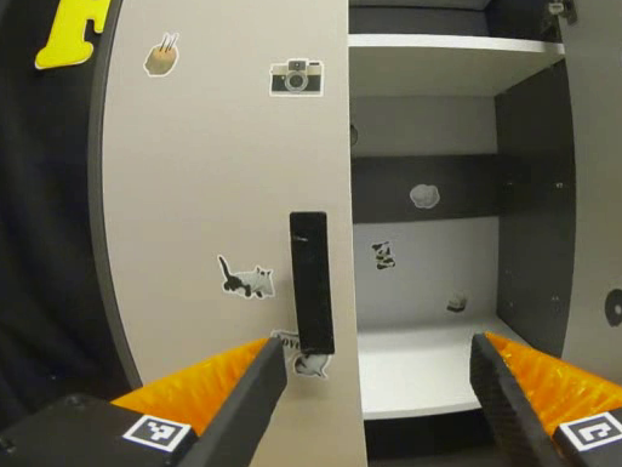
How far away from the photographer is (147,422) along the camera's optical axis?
8.7cm

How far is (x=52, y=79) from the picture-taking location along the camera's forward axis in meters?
0.726

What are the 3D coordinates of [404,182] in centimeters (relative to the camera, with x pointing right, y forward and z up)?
(15.9, 64.3, 9.7)

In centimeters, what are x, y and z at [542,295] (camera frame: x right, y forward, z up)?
(31.0, 46.4, -11.2)

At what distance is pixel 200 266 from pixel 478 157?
1.655 feet

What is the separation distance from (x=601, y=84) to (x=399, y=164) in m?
0.405

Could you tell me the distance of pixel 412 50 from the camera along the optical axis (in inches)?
14.23

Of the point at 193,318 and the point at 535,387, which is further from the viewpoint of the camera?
the point at 193,318

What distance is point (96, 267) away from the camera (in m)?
0.380

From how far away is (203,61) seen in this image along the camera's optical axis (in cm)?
33.3

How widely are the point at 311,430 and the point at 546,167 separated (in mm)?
469

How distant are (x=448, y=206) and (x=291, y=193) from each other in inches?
15.37

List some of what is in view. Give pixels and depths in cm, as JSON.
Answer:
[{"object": "slim black bar handle", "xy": [311, 282], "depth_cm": 32.4}]

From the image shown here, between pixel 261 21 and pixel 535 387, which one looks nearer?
pixel 535 387

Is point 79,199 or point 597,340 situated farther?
point 79,199

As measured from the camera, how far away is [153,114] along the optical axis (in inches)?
13.61

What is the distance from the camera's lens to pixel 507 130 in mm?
548

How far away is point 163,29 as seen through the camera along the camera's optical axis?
0.331m
